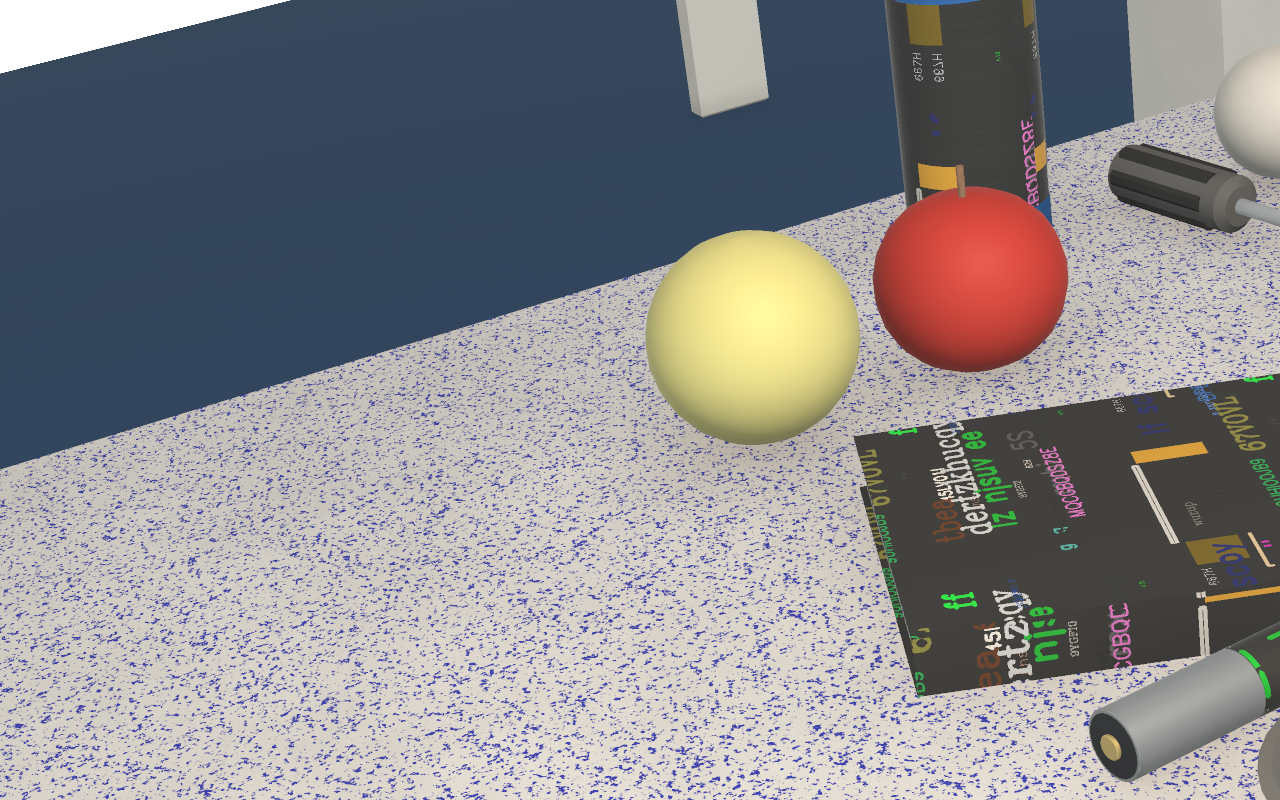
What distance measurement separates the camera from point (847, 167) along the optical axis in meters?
3.729

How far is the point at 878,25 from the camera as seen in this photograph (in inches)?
173.08

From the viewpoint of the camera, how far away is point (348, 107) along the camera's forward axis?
4.408 metres

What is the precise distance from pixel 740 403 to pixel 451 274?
112.11 inches

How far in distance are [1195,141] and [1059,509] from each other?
340mm

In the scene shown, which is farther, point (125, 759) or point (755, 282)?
point (755, 282)

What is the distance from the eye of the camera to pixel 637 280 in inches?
35.66

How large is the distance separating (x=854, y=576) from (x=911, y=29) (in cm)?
24.9

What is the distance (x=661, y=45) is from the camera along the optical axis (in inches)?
176.40

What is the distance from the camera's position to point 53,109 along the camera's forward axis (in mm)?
4683

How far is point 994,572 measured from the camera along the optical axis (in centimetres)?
63.2

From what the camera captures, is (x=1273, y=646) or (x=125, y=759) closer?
(x=1273, y=646)

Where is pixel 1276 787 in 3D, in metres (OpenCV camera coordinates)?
(0.137, 0.084, 0.525)

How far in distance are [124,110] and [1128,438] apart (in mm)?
4108

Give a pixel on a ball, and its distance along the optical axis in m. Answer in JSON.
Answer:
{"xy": [752, 337], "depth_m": 0.723}

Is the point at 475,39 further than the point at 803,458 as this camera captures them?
Yes

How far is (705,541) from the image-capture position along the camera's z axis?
0.710m

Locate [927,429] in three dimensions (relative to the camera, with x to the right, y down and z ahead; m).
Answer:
(0.085, 0.009, 0.715)
